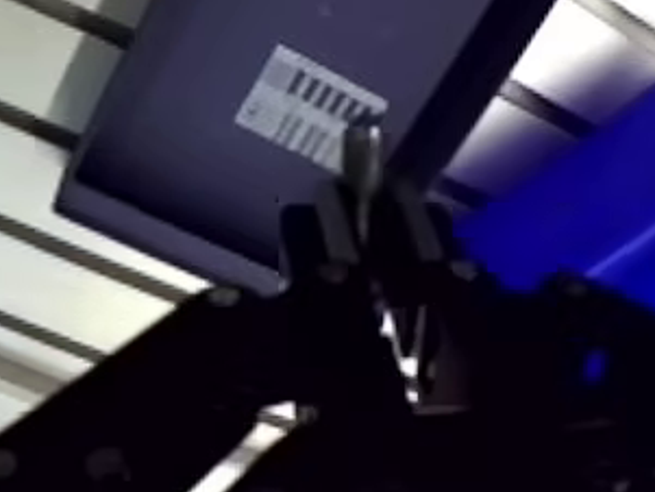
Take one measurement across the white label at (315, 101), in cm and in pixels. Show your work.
Real span: about 3.6 cm
Edges: (291, 151), (331, 71)
Apparent span = sqrt((331 - 291)^2 + (151 - 71)^2) = 89 px
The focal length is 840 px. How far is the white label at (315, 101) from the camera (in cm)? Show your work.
Depth = focal length * real span / apparent span = 840 * 3.6 / 89 = 34.0 cm
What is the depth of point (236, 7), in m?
0.307
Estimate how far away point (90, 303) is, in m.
0.372
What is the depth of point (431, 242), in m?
0.149
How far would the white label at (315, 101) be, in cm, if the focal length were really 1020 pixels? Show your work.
Depth = focal length * real span / apparent span = 1020 * 3.6 / 89 = 41.3 cm
